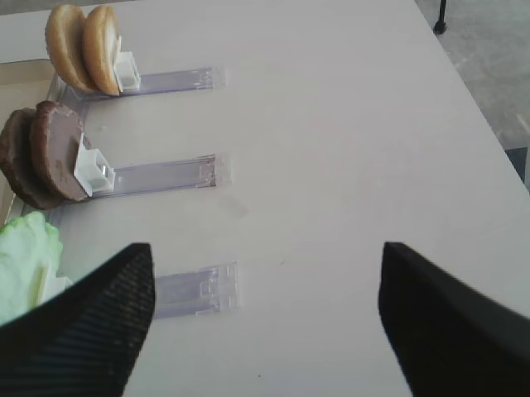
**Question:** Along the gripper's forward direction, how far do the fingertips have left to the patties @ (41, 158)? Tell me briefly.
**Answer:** 20.2 centimeters ahead.

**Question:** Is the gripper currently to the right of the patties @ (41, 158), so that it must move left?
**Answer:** yes

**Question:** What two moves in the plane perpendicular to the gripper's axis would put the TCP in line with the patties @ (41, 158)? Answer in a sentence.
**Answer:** Go 17.5 centimeters to the left and 3.0 centimeters down.

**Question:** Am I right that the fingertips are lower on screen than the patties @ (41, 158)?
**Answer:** Yes.

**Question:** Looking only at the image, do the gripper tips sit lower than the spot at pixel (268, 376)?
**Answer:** No.

